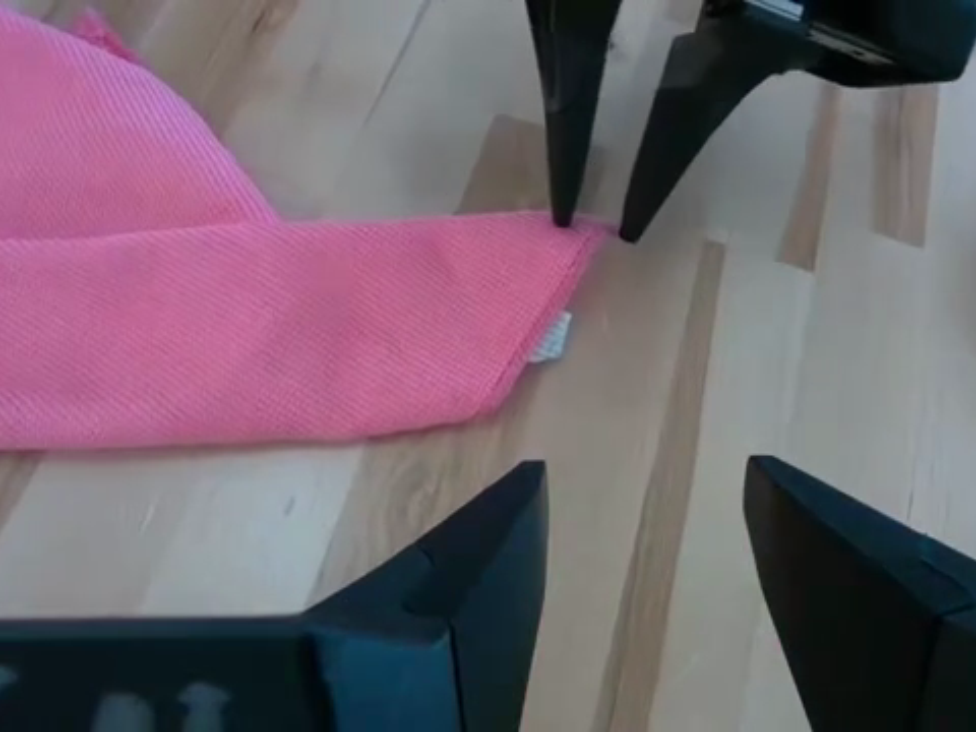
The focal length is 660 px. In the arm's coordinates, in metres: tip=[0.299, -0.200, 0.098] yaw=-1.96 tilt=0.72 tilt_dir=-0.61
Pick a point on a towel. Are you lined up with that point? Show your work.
Towel: pixel (155, 316)
Spot straight below the gripper: (554, 547)
Gap right in the image ≈ -0.123 m
Gap up in the image ≈ 0.063 m
Image right, in the arm's axes = (cos(yaw), sin(yaw)) = (cos(-1.96), sin(-1.96)) = (-0.379, -0.925)
Image up, in the arm's axes = (-sin(yaw), cos(yaw)) = (0.925, -0.379)
Move = gap right * image right + gap up * image up = -0.123 * (-0.379, -0.925) + 0.063 * (0.925, -0.379) = (0.105, 0.090) m
Target = tip + move = (0.299, -0.200) + (0.105, 0.090) = (0.404, -0.110) m
Length of the move = sqrt(0.105^2 + 0.090^2) = 0.138 m
Lined up (within 0.02 m)? 0.138 >= 0.02, so no
